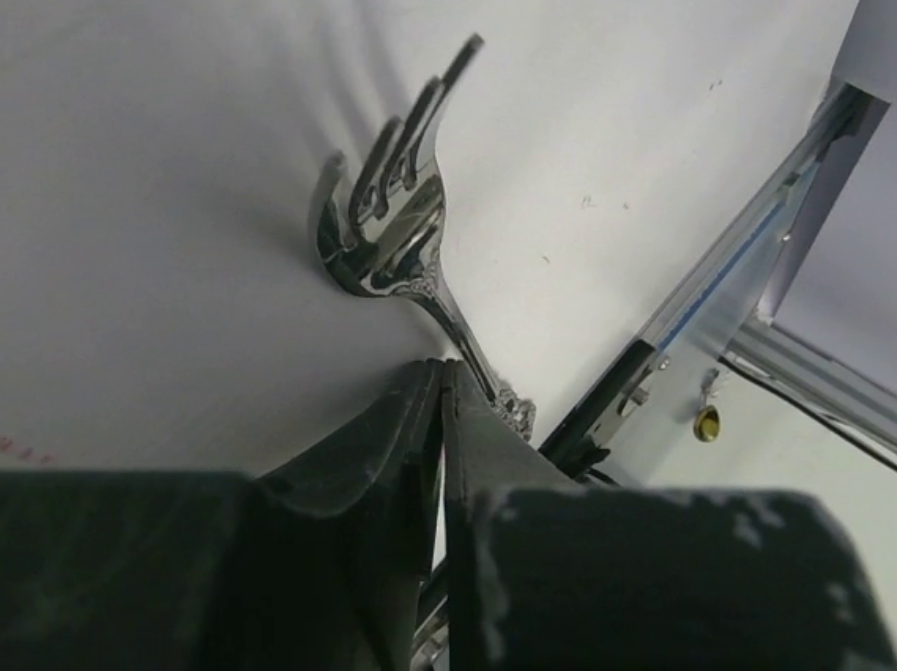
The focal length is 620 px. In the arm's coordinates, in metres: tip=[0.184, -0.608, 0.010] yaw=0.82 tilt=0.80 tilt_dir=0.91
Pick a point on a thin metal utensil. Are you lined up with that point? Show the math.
Thin metal utensil: at (377, 249)
Where the gripper would land if it went straight down: (437, 366)
Offset right in the picture ~ -0.018 m
Offset up in the picture ~ 0.054 m
Picture right, in the arm's axes = (cos(yaw), sin(yaw)) = (cos(0.82), sin(0.82)) = (0.682, 0.731)
Picture up, in the arm's axes = (-sin(yaw), cos(yaw)) = (-0.731, 0.682)
Move = offset right * picture right + offset up * picture up = -0.018 * (0.682, 0.731) + 0.054 * (-0.731, 0.682) = (-0.052, 0.024) m
New position = tip + move = (0.184, -0.608) + (-0.052, 0.024) = (0.132, -0.584) m
Distance to move = sqrt((-0.052)**2 + 0.024**2) = 0.057 m
Lined up (within 0.02 m)? 0.057 >= 0.02, so no
